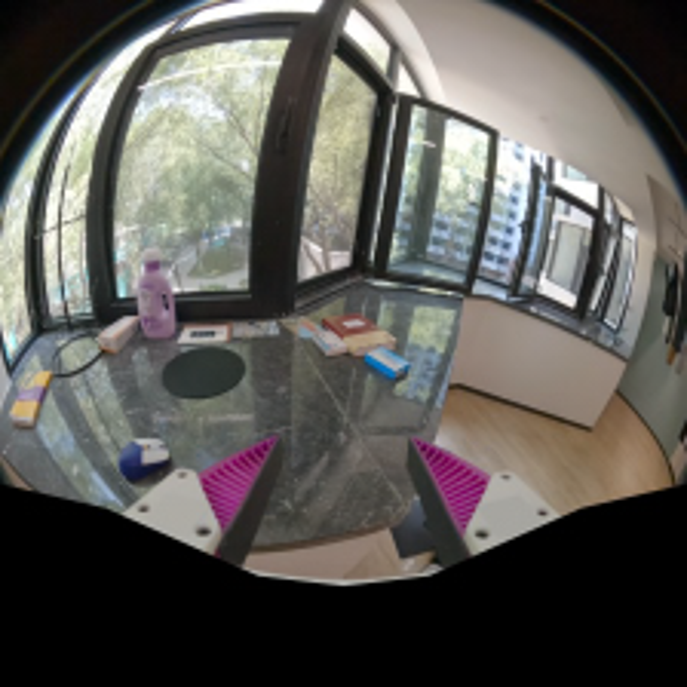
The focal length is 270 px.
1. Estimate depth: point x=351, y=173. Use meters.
1.080 m.
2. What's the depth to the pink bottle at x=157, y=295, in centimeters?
62.5 cm.
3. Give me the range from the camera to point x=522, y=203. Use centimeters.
144.4 cm.
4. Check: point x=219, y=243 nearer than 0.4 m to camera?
No.
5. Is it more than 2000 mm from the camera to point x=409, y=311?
No.
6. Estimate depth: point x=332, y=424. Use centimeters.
50.9 cm.
